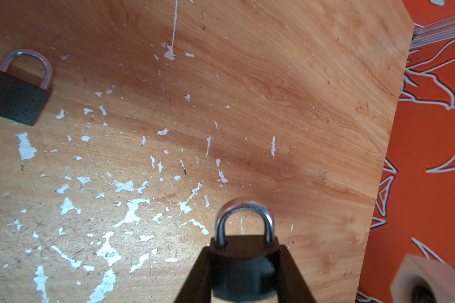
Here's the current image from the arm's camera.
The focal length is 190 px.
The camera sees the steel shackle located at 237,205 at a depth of 3.2 in.
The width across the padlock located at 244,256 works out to 1.2 in.
